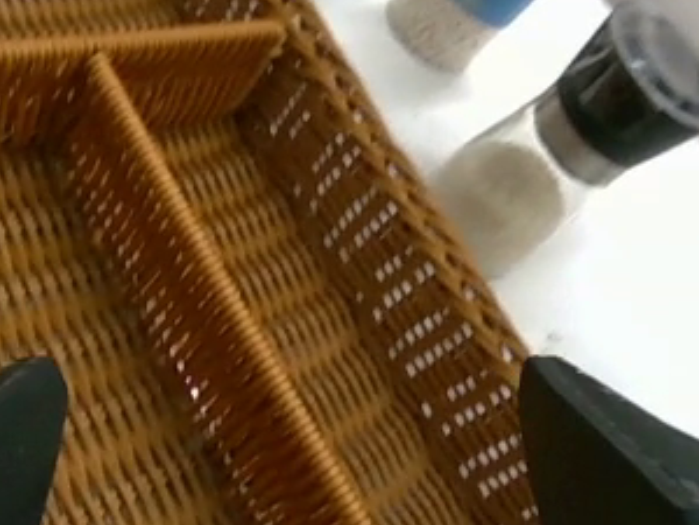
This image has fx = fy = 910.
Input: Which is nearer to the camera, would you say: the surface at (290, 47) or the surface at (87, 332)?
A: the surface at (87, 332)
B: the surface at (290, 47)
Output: A
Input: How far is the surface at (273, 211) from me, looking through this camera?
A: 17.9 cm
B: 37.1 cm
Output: B
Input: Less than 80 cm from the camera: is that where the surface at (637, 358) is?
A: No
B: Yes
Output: B
